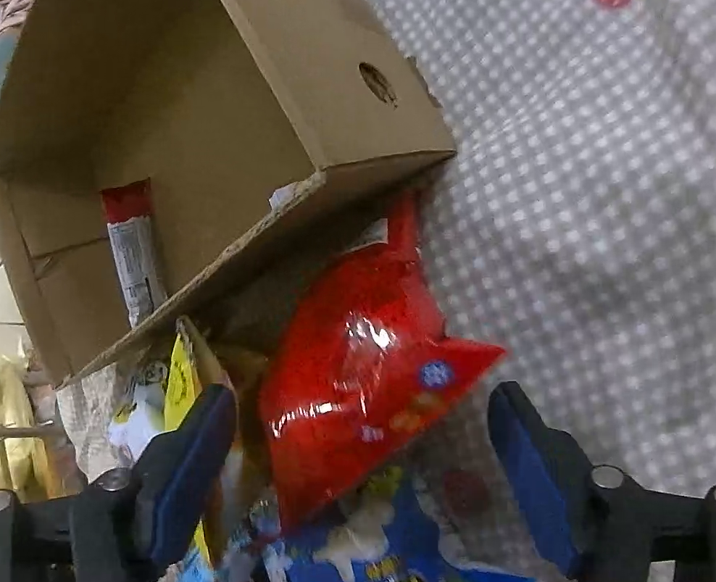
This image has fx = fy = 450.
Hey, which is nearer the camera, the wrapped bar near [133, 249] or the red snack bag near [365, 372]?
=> red snack bag
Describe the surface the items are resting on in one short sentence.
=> The items are resting on a grey and white checked cloth.
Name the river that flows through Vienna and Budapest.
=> The Danube
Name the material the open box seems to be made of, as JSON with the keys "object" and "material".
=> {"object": "open box", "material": "cardboard"}
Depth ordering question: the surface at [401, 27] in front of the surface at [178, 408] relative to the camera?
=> no
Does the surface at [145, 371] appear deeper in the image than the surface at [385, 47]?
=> yes
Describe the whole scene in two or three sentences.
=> An open brown box lies tilted with a slim red and white packet inside it. Beside it is a shiny, puffed-up red bag, with yellow and blue packaging close by. Two dark gripper fingers reach in from the bottom of the view over a checked cloth.
